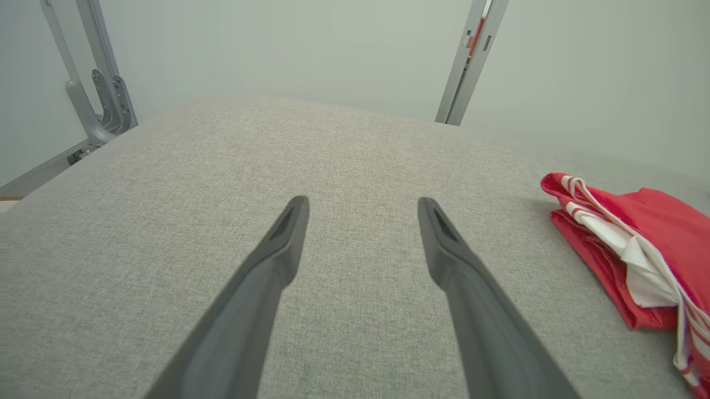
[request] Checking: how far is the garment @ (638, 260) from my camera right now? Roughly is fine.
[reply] 20 cm.
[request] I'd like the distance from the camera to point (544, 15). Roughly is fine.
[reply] 62 cm.
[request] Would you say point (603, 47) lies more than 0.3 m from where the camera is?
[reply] Yes.
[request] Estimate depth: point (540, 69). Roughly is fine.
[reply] 69 cm.
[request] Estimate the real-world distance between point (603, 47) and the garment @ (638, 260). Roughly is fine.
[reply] 72 cm.
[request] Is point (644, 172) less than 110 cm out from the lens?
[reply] Yes.
